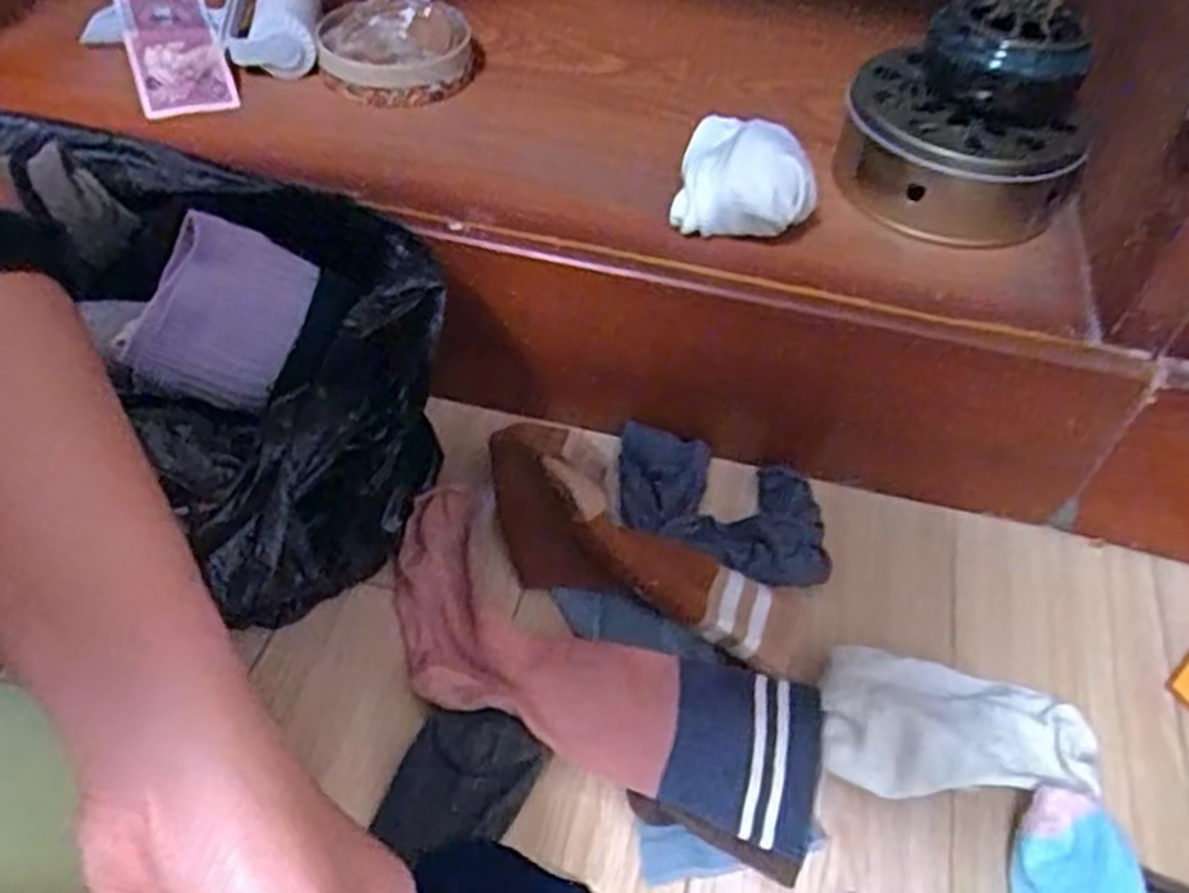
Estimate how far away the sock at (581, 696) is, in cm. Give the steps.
Endpoints: (396, 562), (815, 800)
Real size ≈ 25.3 cm
Size in pixels = √((815 − 396)² + (800 − 562)²) = 482 px
Focal length ≈ 920 px
Depth = focal length × real size ÷ size in pixels = 920 × 25.3 ÷ 482 = 48.3 cm
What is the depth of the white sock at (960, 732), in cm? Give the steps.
Endpoints: (822, 711), (1100, 773)
Real size ≈ 14.6 cm
Size in pixels = √((1100 − 822)² + (773 − 711)²) = 285 px
Depth = focal length × real size ÷ size in pixels = 920 × 14.6 ÷ 285 = 47.1 cm
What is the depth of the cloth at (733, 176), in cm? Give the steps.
Endpoints: (672, 199), (817, 198)
Real size ≈ 8.5 cm
Size in pixels = √((817 − 672)² + (199 − 198)²) = 145 px
Depth = focal length × real size ÷ size in pixels = 920 × 8.5 ÷ 145 = 53.9 cm
